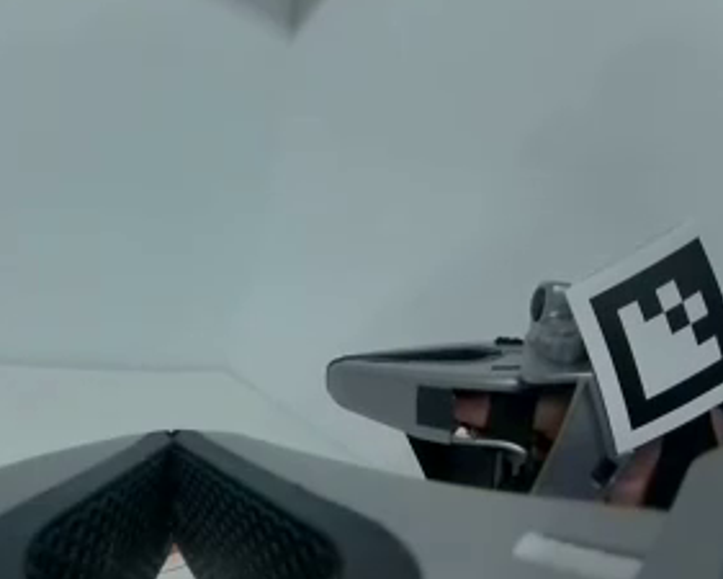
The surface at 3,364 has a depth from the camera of 17.5 inches.
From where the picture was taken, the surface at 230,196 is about 30.1 inches away.
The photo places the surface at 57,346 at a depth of 20.8 inches.
